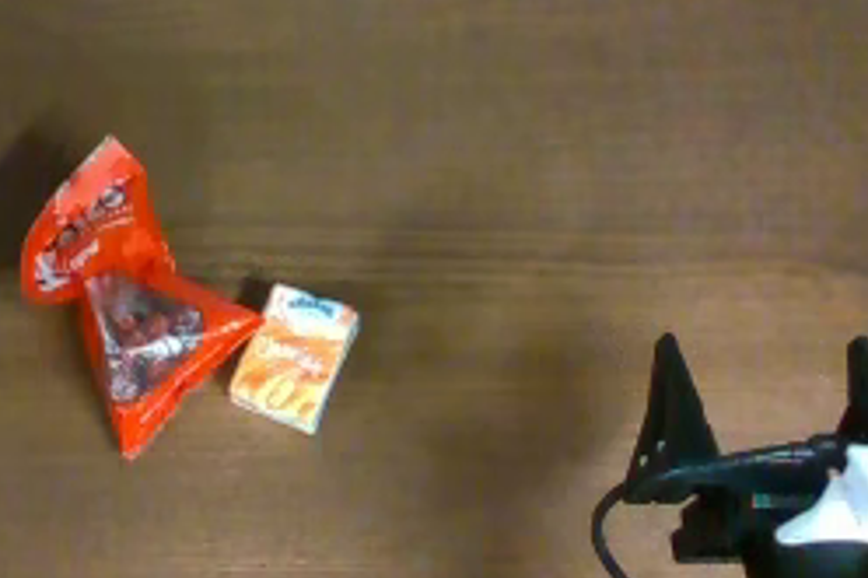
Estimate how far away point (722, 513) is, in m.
0.695
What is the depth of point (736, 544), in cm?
72.5
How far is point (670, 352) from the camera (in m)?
0.750
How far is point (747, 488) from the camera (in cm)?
69.5
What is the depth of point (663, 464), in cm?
71.0
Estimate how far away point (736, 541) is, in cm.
72.0
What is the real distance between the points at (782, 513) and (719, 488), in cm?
2.8
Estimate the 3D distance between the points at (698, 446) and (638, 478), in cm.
4.7
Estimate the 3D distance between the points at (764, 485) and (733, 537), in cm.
3.3
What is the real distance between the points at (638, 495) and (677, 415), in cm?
4.9
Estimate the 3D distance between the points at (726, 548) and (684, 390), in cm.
7.4
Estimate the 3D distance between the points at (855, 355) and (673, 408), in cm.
11.7
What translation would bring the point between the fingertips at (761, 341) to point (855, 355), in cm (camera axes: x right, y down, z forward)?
4.7, 0.7, 0.4
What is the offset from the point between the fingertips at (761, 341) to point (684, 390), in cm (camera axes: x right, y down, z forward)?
-4.9, 1.9, -4.1
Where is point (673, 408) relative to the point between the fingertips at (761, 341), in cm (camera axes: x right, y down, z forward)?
-5.6, 2.6, -4.7
